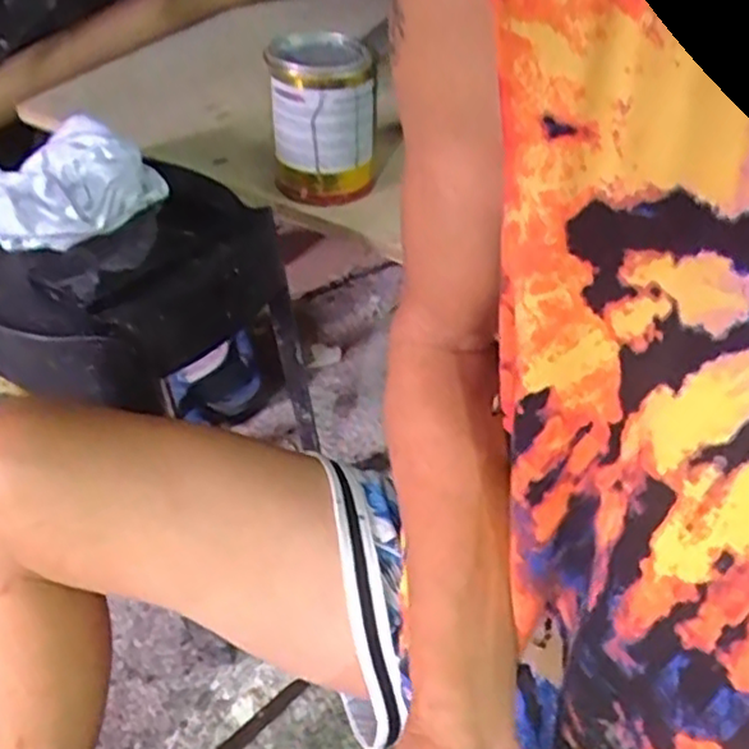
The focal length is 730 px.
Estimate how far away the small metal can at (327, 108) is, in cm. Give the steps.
Edges: (316, 32), (334, 204)
True size ≈ 17.3 cm
Size in pixels = √((334 − 316)² + (204 − 32)²) = 173 px
Distance = focal length × true size ÷ size in pixels = 730 × 17.3 ÷ 173 = 73.0 cm
